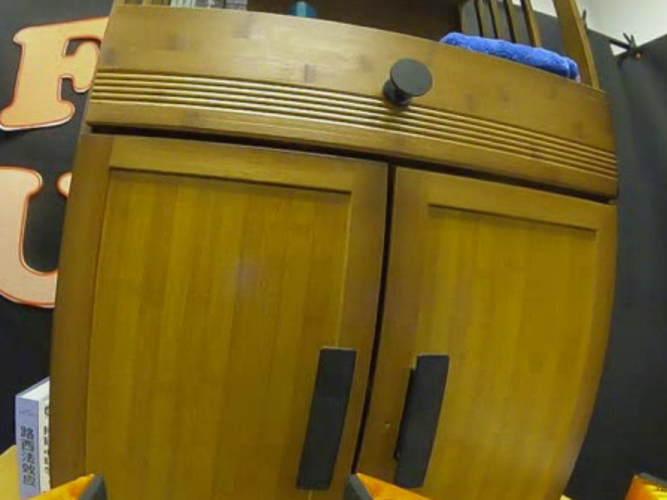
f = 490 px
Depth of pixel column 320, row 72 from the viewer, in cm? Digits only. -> 41.4
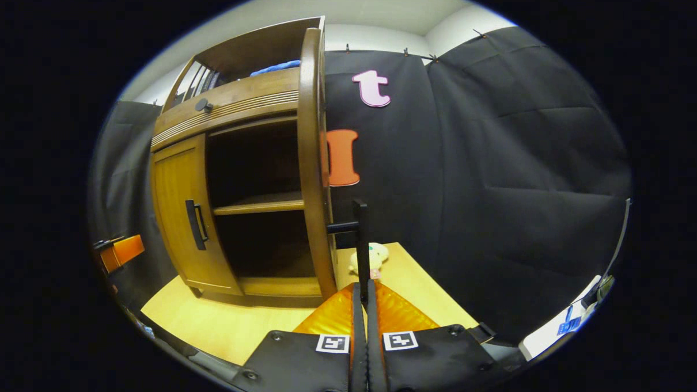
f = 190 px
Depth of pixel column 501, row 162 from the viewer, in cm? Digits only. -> 62.1
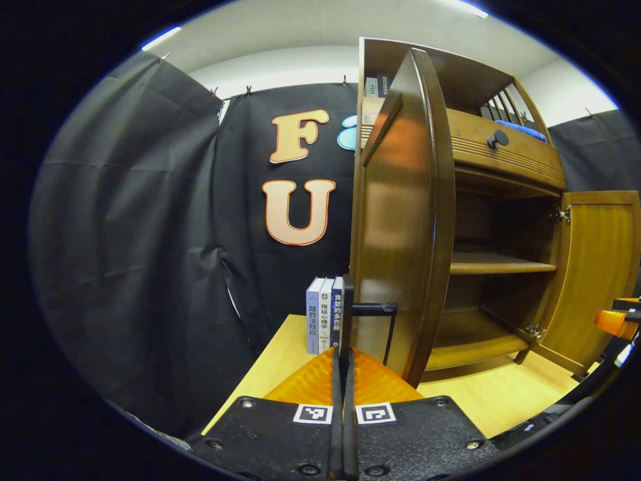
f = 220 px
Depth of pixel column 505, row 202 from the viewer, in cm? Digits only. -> 53.9
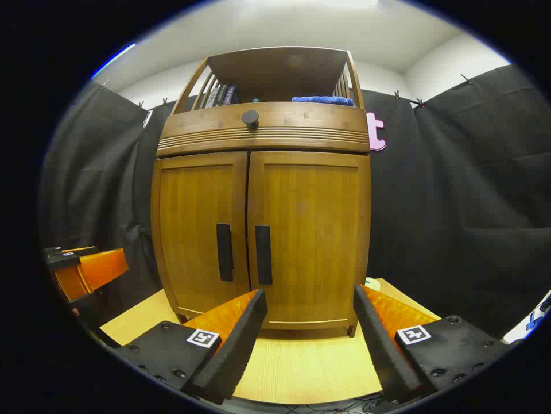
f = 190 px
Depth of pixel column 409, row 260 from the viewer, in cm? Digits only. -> 91.4
